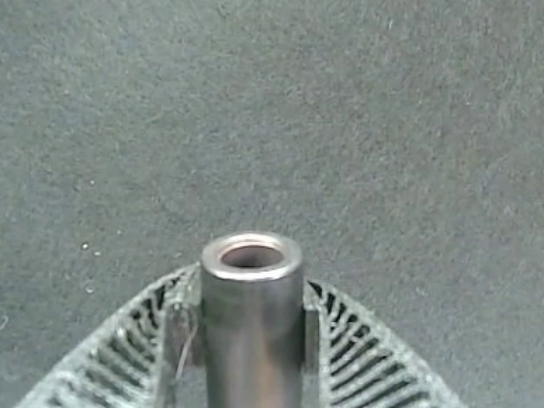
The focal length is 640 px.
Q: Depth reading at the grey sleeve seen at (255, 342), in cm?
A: 11.8 cm
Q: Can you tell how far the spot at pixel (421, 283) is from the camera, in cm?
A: 24.3 cm
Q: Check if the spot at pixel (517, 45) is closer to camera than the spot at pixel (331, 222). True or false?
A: False
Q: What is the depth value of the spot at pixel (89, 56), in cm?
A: 23.5 cm
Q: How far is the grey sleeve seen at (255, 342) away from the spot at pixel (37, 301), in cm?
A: 11.5 cm
